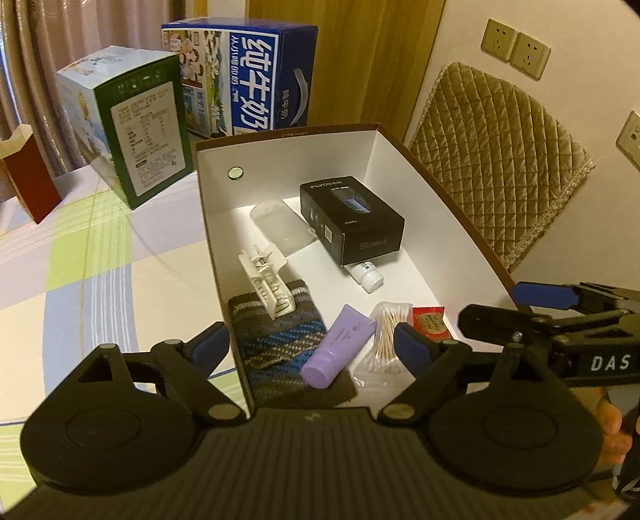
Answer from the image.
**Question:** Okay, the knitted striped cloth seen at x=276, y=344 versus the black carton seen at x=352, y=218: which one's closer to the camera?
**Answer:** the knitted striped cloth

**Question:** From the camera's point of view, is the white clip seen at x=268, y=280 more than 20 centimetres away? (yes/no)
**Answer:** yes

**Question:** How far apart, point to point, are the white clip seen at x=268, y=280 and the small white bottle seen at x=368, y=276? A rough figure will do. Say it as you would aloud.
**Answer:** eleven centimetres

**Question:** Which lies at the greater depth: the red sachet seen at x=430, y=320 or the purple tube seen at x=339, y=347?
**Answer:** the red sachet

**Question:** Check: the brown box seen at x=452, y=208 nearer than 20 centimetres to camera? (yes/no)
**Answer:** no

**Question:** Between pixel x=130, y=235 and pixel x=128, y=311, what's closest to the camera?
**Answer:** pixel x=128, y=311

